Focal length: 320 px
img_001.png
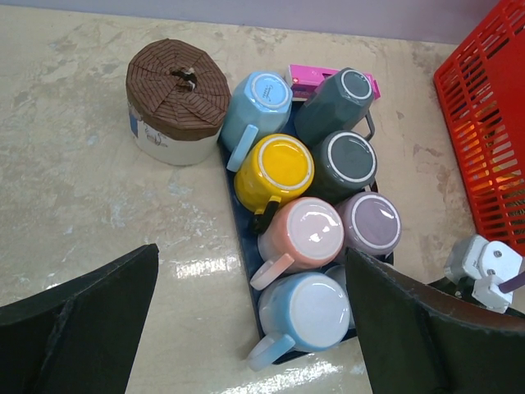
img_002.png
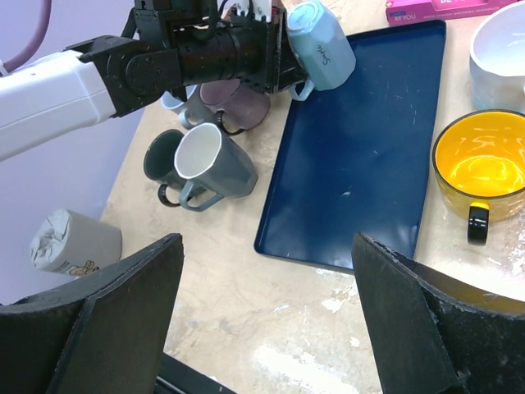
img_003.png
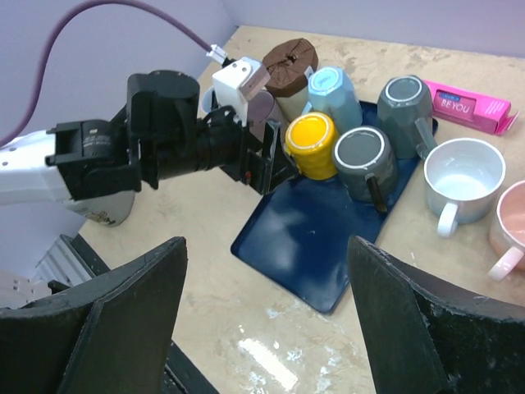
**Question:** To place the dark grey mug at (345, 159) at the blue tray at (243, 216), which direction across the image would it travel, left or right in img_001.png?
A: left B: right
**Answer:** A

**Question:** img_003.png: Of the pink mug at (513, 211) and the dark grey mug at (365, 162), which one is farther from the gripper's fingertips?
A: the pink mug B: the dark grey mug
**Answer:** A

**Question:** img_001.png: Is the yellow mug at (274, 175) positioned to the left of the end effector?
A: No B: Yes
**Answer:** A

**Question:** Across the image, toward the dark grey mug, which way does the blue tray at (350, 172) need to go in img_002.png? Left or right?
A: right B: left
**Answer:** B

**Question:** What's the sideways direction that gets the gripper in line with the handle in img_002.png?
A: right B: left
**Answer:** A

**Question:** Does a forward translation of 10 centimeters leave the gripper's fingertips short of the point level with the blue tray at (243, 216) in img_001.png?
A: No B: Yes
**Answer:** B

